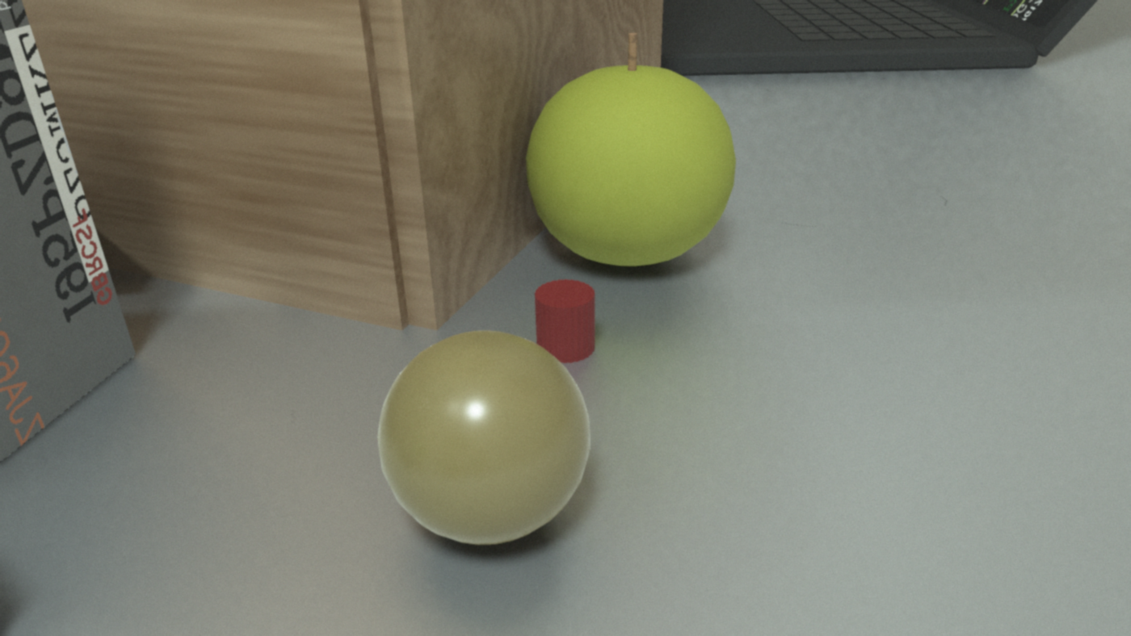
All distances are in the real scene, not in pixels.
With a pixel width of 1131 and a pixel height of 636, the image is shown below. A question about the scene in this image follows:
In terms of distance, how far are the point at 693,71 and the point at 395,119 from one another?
0.29 metres

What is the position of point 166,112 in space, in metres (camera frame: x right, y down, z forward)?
(-0.109, -0.056, 0.230)

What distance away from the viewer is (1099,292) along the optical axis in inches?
9.69

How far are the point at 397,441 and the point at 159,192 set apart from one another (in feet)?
0.48

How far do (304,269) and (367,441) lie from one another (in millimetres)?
68

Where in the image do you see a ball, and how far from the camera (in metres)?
(484, 437), 0.141 metres

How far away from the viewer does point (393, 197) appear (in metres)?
0.22

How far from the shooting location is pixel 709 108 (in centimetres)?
24.1

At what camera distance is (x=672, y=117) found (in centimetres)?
23.1

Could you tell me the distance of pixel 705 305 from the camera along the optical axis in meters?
0.24

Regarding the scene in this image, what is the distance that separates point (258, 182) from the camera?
0.23 metres

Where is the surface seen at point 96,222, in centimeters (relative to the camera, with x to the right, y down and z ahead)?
(-14.6, -3.0, 26.3)

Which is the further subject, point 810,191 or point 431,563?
point 810,191

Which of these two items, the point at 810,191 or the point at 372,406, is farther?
the point at 810,191

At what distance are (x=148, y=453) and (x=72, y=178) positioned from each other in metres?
0.07

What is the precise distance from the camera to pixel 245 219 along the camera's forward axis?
237 mm

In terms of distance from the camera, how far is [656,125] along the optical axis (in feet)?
0.75
